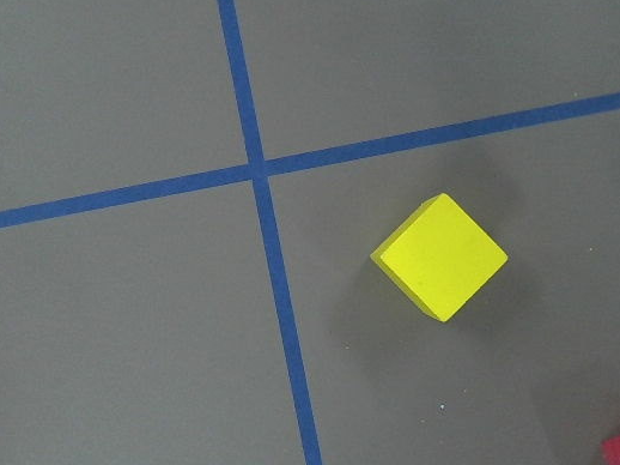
What's the length of the vector from point (x=8, y=164) to the yellow block at (x=441, y=258)? Reply in plain English. -> Somewhere around 26.4 cm.
What's the length of the vector from point (x=459, y=333) to point (x=184, y=376)? Reply in plain English. -> Somewhere around 17.1 cm.
What's the length of the vector from point (x=493, y=64) to point (x=71, y=8)? Reply in plain English. -> Somewhere around 26.1 cm.
What's the length of the vector from point (x=375, y=223) to point (x=614, y=327)? Reply in plain English. -> Somewhere around 16.1 cm.
In this picture, how far from the camera is point (x=184, y=376)? Reply in plain English. -> About 33.8 cm.
Point (x=71, y=8) — depth? Reply in plain English. -> Roughly 34.4 cm from the viewpoint.
in the picture how much farther away point (x=493, y=64) is than the yellow block at (x=441, y=258)
Reply in plain English. -> Around 5.3 cm deeper.
